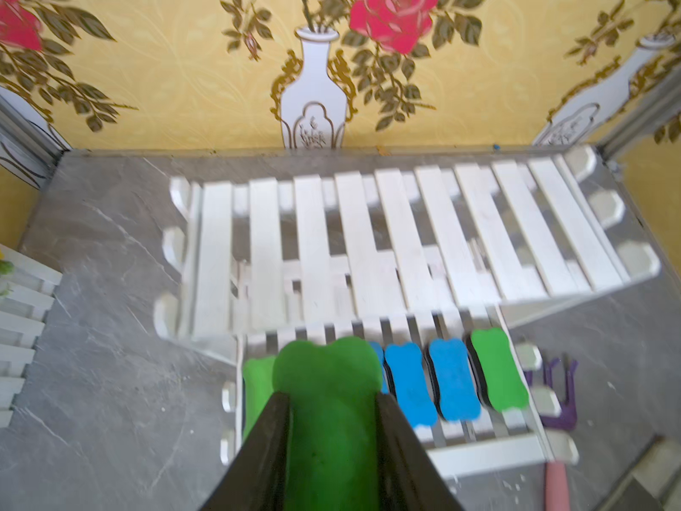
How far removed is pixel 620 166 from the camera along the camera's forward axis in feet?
2.21

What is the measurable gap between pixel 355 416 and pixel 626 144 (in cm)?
88.1

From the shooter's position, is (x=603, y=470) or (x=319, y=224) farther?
(x=603, y=470)

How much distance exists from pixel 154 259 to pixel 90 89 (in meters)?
0.29

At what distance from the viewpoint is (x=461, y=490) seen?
0.38 meters

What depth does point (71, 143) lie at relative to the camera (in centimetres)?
54.2

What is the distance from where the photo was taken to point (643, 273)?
0.19m

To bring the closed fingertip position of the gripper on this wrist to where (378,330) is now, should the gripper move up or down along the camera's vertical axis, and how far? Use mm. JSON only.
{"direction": "down", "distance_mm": 29}

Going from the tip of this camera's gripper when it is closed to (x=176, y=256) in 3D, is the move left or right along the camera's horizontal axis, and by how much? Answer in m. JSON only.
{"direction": "left", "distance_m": 0.093}

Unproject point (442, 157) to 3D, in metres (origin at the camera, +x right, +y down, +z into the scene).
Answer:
(0.216, -0.197, 0.614)

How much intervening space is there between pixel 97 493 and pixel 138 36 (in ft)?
1.90

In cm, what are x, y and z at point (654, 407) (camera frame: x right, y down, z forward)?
(45.5, 20.7, 44.2)

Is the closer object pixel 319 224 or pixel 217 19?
pixel 319 224

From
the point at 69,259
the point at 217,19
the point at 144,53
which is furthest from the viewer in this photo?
the point at 69,259

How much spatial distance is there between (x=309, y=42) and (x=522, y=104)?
43.0cm

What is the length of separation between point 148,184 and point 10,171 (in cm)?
23.7

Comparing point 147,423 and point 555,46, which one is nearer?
point 147,423

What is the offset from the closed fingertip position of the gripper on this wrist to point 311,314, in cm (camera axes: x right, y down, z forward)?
(-1.3, -1.5, 7.3)

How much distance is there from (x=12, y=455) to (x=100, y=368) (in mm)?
124

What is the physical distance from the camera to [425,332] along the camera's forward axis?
0.32m

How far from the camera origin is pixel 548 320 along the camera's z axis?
0.48 m

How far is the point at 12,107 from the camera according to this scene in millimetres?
461

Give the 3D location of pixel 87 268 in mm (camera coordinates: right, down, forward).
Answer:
(-417, 20, 447)

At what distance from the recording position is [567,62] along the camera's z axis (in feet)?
1.65

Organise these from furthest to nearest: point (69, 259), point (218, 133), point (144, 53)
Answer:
point (218, 133) → point (69, 259) → point (144, 53)

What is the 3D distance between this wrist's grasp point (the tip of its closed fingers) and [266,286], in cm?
9.2

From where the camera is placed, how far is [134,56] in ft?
1.36
